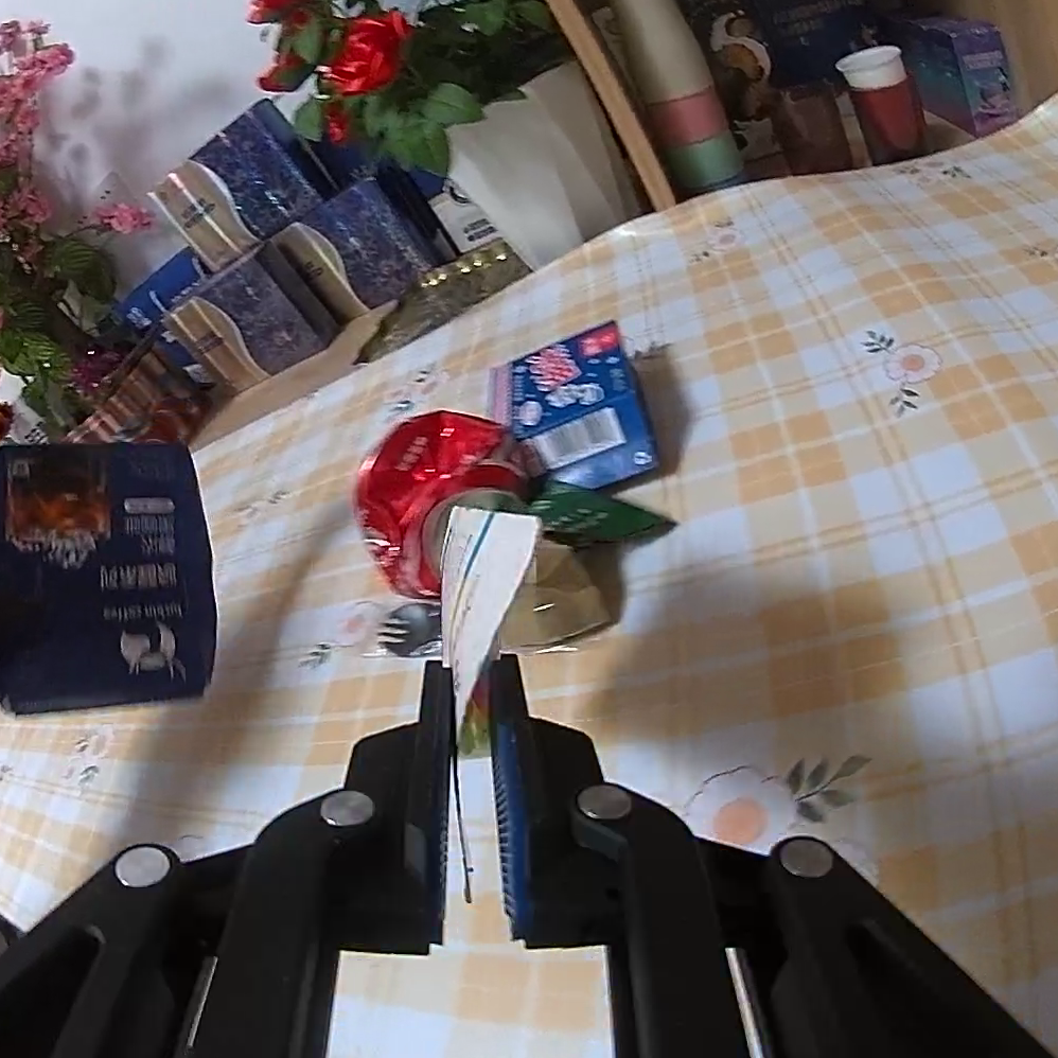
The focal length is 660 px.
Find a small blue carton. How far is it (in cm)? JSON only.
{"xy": [571, 413], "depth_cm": 30.7}
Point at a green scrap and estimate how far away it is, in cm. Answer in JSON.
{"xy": [594, 514], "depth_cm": 26.7}
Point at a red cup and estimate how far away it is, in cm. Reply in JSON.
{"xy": [884, 101], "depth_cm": 38.3}
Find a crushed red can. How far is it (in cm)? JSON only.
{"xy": [434, 488], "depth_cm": 29.9}
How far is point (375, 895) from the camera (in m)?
0.065
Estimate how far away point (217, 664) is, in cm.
38.8
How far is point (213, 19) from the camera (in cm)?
68.0
